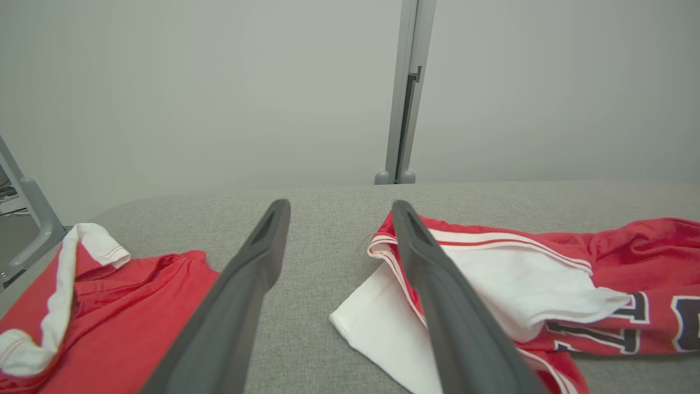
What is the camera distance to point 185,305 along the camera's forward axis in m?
0.202

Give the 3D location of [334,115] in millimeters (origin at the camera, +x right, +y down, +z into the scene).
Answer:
(-34, -179, 640)

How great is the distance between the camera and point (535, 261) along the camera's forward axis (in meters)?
0.204

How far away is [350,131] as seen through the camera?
66.3 cm

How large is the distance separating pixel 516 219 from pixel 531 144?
0.496 meters

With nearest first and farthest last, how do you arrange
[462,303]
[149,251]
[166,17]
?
[462,303], [149,251], [166,17]

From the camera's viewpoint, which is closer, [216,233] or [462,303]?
[462,303]

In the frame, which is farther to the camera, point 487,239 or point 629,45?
point 629,45

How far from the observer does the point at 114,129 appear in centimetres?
62.9

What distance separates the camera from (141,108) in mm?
608

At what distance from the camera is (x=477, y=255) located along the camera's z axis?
0.220 metres

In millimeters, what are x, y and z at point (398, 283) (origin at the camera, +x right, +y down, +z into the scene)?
(44, 84, 237)

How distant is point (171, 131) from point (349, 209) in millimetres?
543

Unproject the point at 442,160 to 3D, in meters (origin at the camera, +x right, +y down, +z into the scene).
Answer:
(0.253, -0.080, 0.719)

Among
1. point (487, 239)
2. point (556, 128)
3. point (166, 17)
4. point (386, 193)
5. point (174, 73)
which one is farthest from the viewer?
point (556, 128)

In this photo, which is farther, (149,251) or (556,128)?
(556,128)

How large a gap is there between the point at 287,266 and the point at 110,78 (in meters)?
0.648

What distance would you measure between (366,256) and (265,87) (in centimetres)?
48.9

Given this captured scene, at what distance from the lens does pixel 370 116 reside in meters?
0.646

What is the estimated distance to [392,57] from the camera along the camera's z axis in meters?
0.581

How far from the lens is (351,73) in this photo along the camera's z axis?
593 mm

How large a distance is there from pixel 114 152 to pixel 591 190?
1017 millimetres

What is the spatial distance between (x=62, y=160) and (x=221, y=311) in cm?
93.9
